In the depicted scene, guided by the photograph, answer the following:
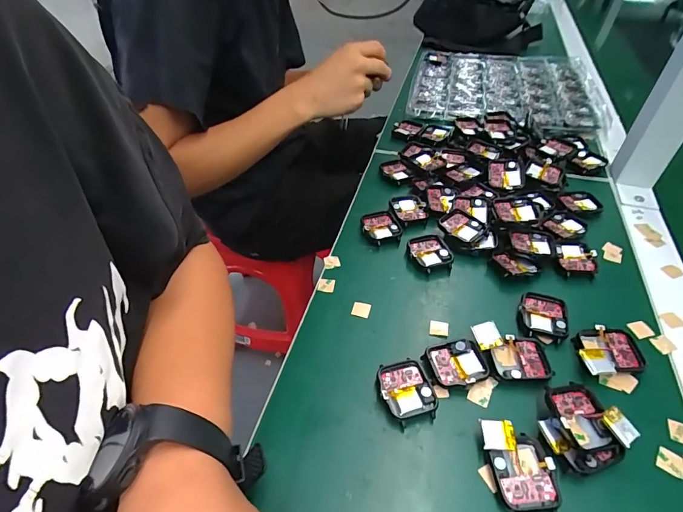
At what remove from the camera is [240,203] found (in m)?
0.674

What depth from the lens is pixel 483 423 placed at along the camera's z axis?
0.268 metres

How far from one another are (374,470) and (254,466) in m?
0.084

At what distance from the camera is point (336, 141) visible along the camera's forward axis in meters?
0.776

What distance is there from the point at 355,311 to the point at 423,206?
0.156 m

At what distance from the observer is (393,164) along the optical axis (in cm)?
50.0

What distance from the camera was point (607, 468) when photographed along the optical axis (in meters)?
0.253

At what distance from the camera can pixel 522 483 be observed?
248mm

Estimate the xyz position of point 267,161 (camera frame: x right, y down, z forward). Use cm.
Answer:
(-11.9, -15.3, 63.7)

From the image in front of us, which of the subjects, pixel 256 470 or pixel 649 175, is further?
pixel 649 175

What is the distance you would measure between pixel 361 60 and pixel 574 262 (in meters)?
0.383

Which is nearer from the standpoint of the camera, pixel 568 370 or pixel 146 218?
pixel 146 218

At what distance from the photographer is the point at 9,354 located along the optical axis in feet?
0.495

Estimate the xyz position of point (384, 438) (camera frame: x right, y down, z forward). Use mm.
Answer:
(31, 129, 279)

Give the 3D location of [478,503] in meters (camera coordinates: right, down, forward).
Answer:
(0.087, 0.157, 0.249)

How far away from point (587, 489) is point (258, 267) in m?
0.722

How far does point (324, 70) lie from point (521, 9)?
0.541m

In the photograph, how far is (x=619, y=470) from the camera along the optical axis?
25.3cm

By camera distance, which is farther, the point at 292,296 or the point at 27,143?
the point at 292,296

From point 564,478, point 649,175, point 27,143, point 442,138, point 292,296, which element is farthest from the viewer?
point 292,296

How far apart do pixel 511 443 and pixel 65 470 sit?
25.1 cm

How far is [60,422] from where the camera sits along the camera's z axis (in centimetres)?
17.1

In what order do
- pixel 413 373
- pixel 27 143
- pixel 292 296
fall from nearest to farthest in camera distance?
1. pixel 27 143
2. pixel 413 373
3. pixel 292 296
